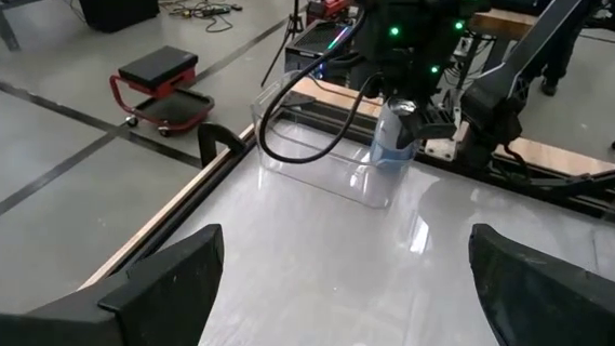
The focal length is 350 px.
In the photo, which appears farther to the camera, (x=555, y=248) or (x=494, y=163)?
(x=494, y=163)

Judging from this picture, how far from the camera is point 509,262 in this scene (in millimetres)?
83

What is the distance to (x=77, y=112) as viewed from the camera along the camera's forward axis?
7.027 ft

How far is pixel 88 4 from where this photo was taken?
2.882m

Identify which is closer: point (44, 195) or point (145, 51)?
point (44, 195)

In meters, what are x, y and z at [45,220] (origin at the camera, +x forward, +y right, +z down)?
(1.546, -1.150, 0.207)

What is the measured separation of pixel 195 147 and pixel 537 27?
1.739m

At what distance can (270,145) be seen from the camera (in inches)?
24.93

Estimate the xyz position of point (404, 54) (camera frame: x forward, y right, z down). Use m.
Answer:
(0.392, 0.109, -0.132)

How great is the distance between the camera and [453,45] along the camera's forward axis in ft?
1.289

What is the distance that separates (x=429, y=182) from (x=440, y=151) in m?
0.070

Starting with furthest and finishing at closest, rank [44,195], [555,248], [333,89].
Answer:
[44,195]
[333,89]
[555,248]

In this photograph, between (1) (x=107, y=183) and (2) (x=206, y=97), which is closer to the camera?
(1) (x=107, y=183)

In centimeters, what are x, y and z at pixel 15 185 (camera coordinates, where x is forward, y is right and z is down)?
(169.3, -139.9, 6.0)

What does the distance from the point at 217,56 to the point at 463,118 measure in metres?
2.541

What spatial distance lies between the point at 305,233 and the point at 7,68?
3.012m

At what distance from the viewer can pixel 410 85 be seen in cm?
42.7

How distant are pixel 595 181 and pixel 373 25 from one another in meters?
0.437

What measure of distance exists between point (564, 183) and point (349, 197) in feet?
1.157

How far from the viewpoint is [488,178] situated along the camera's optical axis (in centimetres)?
59.0

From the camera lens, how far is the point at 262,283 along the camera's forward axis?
0.431 m

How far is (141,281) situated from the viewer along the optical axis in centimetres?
7.0

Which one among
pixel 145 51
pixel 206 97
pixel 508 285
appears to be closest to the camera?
pixel 508 285
